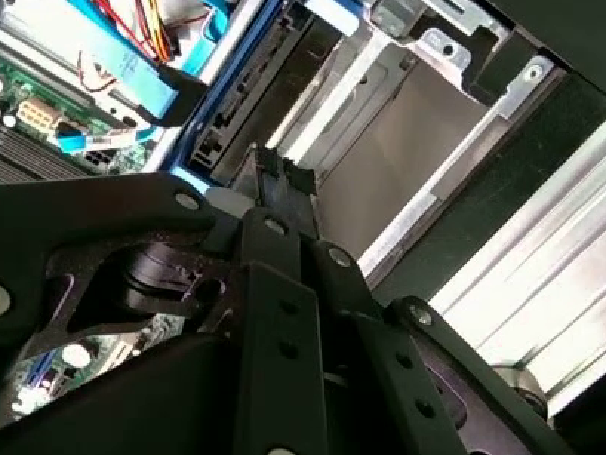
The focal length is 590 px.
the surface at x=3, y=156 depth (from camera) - 0.327 meters
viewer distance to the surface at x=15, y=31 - 0.308 meters
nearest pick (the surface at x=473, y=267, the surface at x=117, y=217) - the surface at x=117, y=217
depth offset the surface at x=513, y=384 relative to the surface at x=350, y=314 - 0.325 meters
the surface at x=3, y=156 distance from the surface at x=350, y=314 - 0.290 meters
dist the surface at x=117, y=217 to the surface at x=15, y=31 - 0.270 meters
